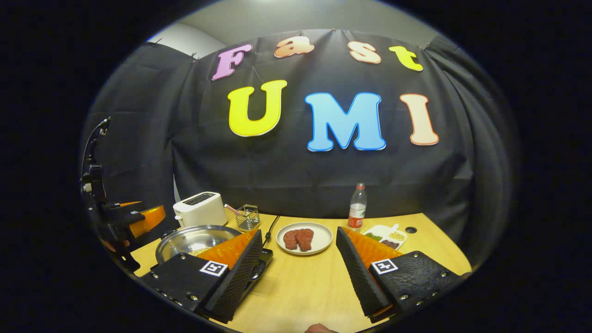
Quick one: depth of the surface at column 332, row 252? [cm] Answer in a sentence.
The distance from the camera to the surface at column 332, row 252 is 41 centimetres.
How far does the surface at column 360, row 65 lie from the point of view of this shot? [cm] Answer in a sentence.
The range from the camera to the surface at column 360, row 65 is 52 centimetres.
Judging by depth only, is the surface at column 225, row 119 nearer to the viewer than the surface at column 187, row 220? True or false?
False.
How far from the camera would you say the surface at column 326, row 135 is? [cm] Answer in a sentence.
The surface at column 326, row 135 has a depth from the camera of 61 centimetres.
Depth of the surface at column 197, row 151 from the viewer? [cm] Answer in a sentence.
In camera coordinates, the surface at column 197, row 151 has a depth of 67 centimetres.
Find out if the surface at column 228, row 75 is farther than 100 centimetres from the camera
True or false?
False.
